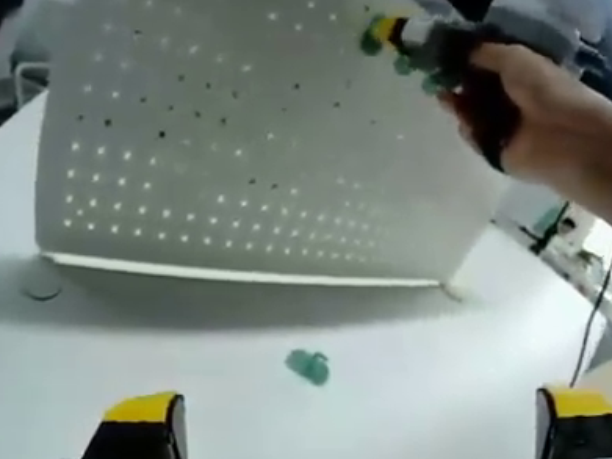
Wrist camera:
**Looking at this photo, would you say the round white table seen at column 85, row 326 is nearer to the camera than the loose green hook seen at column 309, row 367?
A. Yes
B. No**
A.

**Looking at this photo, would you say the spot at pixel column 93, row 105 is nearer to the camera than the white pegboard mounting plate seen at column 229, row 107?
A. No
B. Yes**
B.

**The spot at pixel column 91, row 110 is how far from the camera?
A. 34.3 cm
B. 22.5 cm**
B.

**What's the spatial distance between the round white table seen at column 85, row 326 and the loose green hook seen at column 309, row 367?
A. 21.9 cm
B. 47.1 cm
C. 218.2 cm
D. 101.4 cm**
A.

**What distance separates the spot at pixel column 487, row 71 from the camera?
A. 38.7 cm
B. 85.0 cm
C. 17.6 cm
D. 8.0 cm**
C.

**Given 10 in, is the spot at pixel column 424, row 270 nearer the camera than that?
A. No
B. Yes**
A.

